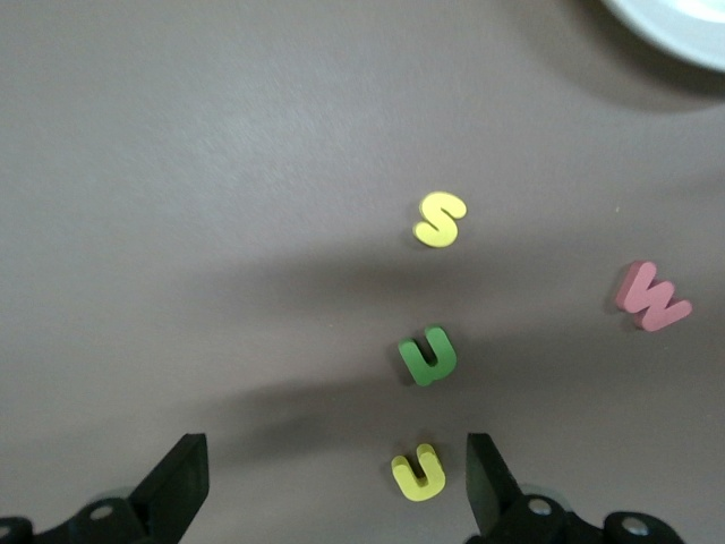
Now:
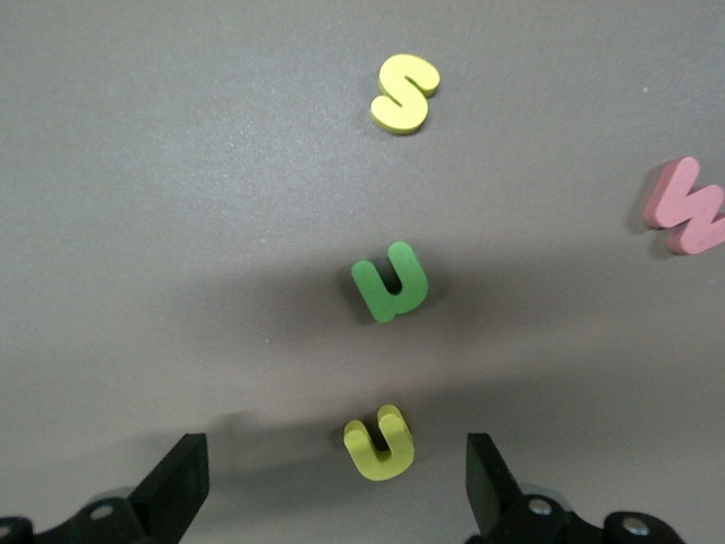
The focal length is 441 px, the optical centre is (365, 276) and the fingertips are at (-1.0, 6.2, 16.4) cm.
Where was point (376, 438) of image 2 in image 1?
[416, 468]
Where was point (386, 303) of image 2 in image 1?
[426, 372]
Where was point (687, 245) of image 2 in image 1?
[647, 325]
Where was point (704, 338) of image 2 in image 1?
[660, 389]
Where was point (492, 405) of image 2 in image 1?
[504, 443]
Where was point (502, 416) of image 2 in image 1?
[512, 451]
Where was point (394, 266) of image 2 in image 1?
[431, 346]
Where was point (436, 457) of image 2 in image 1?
[461, 481]
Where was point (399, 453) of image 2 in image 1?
[434, 480]
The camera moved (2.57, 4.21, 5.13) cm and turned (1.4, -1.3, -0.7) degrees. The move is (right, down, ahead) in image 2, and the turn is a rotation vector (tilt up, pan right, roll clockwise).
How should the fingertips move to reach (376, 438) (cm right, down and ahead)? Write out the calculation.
Match in image 1: (416, 468)
Lens distortion: small
With the camera's turn undone = (416, 468) rotated by (-1.4, 1.3, 0.7) degrees = (424, 482)
Disparity in x = 424 − 376 = 48 px
Pixels from centre = 424 − 365 = 59 px
Depth = (focal length × move right − pixels from centre × move ahead) ÷ disparity = (441 × 2.57 − 59 × 5.13) ÷ 48 = (1133.37 − 302.67) ÷ 48 = 830.7 ÷ 48 = 17.3 cm
Right of the camera = (x − centre x) × depth ÷ focal length = (376 − 365) × 17.3 ÷ 441 = 0.4 cm
Down from the camera = (y − centre y) × depth ÷ focal length = (438 − 276) × 17.3 ÷ 441 = 6.4 cm
From the fingertips = (right, down, depth) − fingertips = (0.4, 6.4, 17.3) − (-1.0, 6.2, 16.4) = (1.4, 0.2, 0.9) cm
Between the fingers? maybe
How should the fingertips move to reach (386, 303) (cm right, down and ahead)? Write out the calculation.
Match in image 1: (426, 372)
Lens distortion: small
With the camera's turn undone = (426, 372) rotated by (-1.4, 1.3, 0.7) degrees = (435, 385)
Disparity in y = 385 − 303 = 82 px
Pixels from centre = 385 − 276 = 109 px
Depth = (focal length × move down − pixels from centre × move ahead) ÷ disparity = (441 × 4.21 − 109 × 5.13) ÷ 82 = (1856.61 − 559.17) ÷ 82 = 1297.44 ÷ 82 = 15.8 cm
Right of the camera = (x − centre x) × depth ÷ focal length = (386 − 365) × 15.8 ÷ 441 = 0.8 cm
Down from the camera = (y − centre y) × depth ÷ focal length = (303 − 276) × 15.8 ÷ 441 = 1.0 cm
From the fingertips = (right, down, depth) − fingertips = (0.8, 1.0, 15.8) − (-1.0, 6.2, 16.4) = (1.8, -5.2, -0.6) cm
Between the fingers? no
